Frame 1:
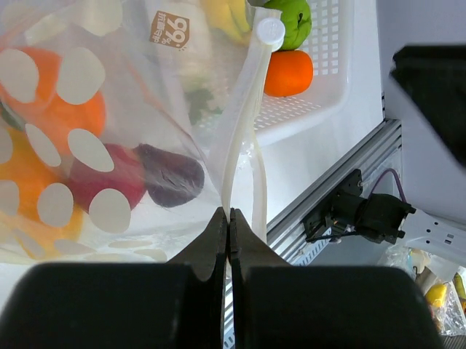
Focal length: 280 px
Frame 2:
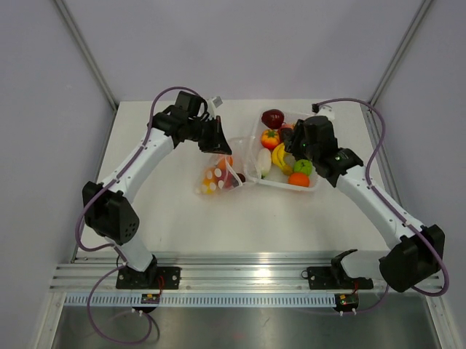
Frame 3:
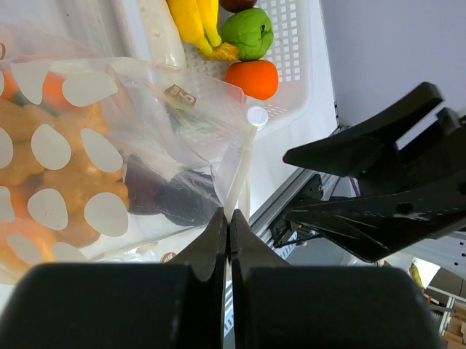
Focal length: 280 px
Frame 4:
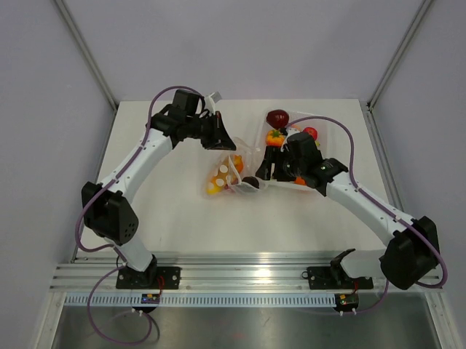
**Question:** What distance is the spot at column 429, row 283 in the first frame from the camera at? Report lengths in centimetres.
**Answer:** 102.6

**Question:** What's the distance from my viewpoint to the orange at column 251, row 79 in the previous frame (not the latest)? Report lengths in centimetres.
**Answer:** 38.1

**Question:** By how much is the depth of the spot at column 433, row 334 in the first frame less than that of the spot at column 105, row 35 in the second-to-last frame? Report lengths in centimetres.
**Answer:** 27.2

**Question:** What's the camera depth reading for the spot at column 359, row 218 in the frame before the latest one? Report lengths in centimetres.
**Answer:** 20.5

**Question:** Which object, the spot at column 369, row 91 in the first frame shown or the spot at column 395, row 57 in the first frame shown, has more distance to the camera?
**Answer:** spot at column 369, row 91 in the first frame shown

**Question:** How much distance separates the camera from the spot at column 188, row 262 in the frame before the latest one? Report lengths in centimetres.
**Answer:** 7.7

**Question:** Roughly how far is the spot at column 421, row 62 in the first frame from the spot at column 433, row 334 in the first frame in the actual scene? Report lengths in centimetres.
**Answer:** 20.8

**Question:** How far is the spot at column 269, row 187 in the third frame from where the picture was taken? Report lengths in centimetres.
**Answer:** 56.5

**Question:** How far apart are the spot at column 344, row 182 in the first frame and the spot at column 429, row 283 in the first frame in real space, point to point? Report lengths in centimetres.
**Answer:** 73.2

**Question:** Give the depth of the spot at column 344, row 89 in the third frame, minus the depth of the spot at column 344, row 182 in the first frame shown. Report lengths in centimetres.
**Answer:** 12.5

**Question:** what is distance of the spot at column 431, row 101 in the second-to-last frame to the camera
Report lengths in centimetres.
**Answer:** 20.4

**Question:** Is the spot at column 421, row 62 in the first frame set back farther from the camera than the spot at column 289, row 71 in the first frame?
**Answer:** no

